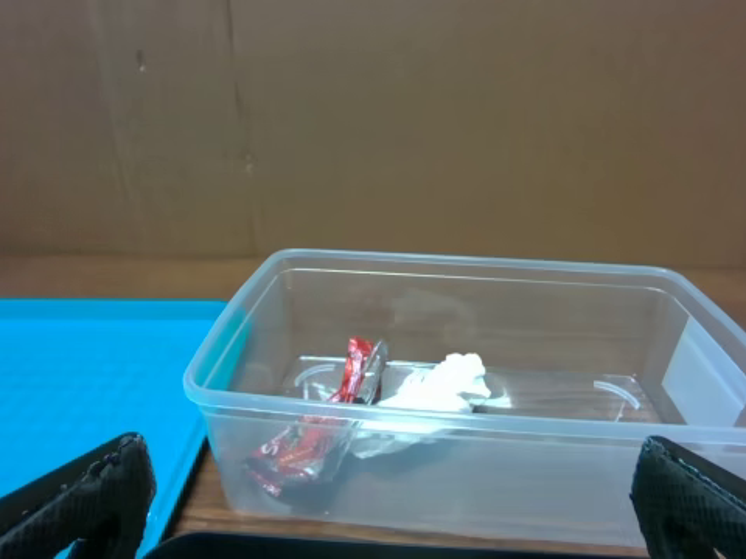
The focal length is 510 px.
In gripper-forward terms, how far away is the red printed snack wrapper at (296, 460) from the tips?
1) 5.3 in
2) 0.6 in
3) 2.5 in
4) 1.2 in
1
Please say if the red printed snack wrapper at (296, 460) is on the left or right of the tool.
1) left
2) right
1
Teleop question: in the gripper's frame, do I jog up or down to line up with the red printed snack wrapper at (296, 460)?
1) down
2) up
1
